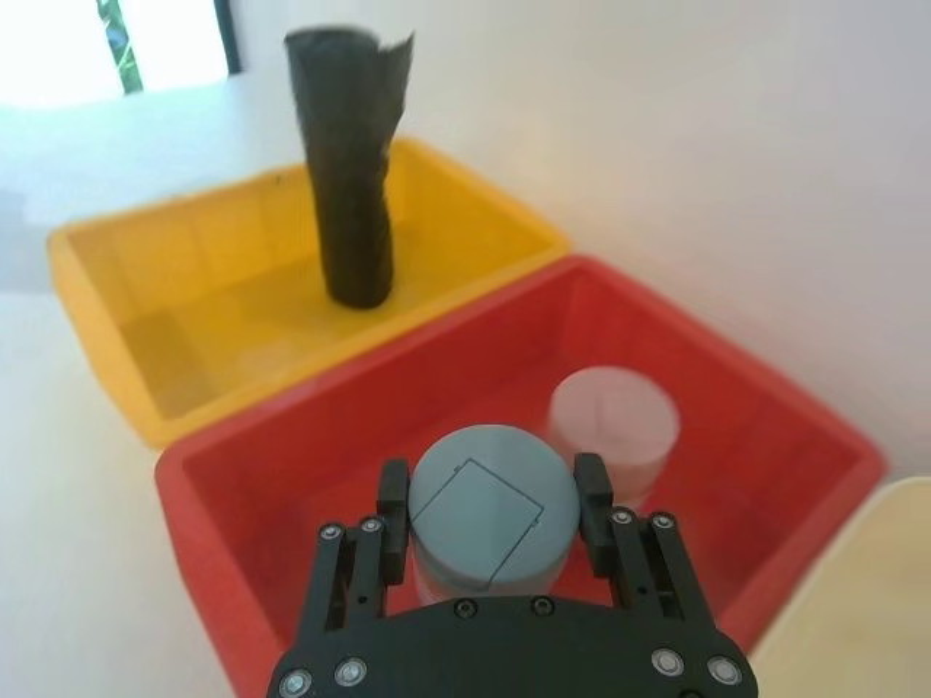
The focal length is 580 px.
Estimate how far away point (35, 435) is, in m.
0.302
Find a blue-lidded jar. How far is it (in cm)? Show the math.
Location: (489, 512)
Edge pixels: (411, 514), (578, 505)
Size in pixels = √((578 − 411)² + (514 − 505)²) = 167 px
Real size ≈ 4.6 cm
Distance = focal length × real size / size in pixels = 580 × 4.6 / 167 = 16.0 cm
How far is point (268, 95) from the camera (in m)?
0.623
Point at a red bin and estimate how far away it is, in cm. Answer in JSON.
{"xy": [264, 480], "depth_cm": 25.3}
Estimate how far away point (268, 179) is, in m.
0.370
